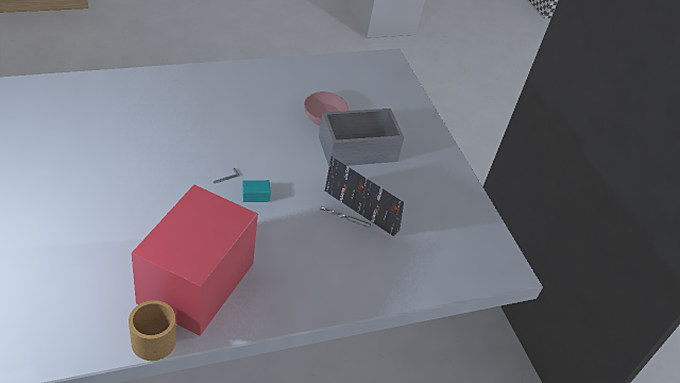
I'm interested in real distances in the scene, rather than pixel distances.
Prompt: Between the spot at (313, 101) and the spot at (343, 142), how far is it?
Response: 14.4 centimeters.

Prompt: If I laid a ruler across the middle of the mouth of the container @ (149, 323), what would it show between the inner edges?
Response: 4.1 centimeters.

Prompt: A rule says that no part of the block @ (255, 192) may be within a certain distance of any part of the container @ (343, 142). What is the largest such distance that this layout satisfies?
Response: 10.3 centimeters.

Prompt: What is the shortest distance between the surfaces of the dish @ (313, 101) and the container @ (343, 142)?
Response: 1.1 centimeters.

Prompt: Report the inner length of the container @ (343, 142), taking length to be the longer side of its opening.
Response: 9.7 centimeters.

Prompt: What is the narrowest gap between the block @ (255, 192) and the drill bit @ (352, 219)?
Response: 7.0 centimeters.

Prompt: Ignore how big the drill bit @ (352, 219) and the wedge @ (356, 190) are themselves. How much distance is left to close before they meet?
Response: 0.7 centimeters.

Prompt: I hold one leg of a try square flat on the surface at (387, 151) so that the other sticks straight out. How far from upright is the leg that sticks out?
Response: 90 deg.

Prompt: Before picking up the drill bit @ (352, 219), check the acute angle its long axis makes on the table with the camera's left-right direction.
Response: 19 deg.

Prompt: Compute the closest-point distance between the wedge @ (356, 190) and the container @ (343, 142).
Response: 3.8 centimeters.

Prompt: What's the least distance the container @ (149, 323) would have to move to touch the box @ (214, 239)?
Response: 0.7 centimeters.

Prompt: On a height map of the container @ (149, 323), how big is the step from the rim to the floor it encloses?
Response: 4.1 centimeters.

